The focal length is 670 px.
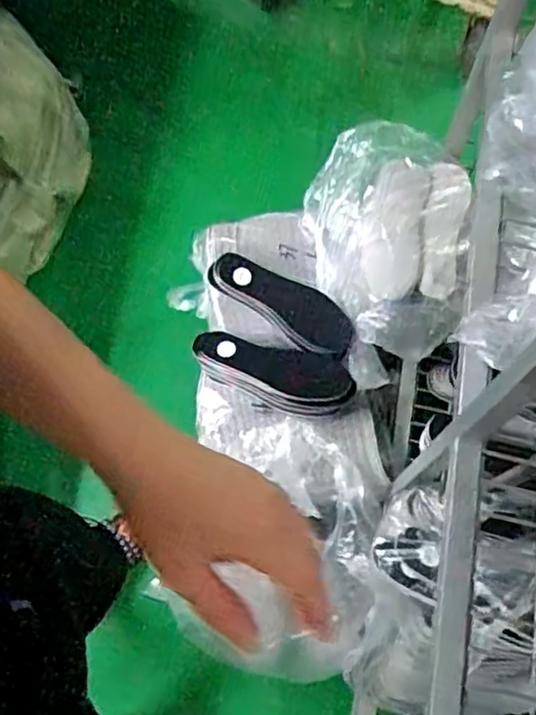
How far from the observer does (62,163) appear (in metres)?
1.34

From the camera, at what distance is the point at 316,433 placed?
963 mm

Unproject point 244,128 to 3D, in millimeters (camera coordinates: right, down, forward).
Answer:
(-61, -589, 1738)

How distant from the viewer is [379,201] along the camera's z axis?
0.96 meters

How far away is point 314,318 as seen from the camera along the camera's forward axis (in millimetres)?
1033

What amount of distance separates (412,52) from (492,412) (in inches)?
46.83

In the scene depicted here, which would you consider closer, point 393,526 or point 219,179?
point 393,526

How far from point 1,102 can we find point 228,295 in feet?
1.92

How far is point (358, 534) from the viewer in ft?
2.99

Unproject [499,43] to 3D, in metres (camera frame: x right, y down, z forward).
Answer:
(0.298, -0.403, 0.866)

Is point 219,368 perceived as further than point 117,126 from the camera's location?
No

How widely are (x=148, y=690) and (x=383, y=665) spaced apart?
456mm

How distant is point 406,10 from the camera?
1493 mm

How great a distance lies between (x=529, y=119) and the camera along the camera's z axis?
0.69 meters

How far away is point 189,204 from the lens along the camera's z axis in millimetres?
1871

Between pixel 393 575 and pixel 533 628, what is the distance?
16.1 centimetres

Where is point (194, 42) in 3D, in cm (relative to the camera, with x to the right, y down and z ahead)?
(-18.6, -79.2, 170.5)

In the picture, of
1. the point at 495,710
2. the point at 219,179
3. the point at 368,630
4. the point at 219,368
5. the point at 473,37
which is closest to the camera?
the point at 495,710

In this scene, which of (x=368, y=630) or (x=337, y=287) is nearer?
(x=368, y=630)

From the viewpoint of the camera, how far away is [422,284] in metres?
0.94

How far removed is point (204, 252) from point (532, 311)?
1.958ft

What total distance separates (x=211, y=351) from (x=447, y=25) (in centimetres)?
95.6

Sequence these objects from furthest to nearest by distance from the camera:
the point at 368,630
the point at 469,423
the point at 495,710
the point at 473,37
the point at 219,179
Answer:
the point at 219,179 > the point at 473,37 > the point at 368,630 > the point at 495,710 > the point at 469,423
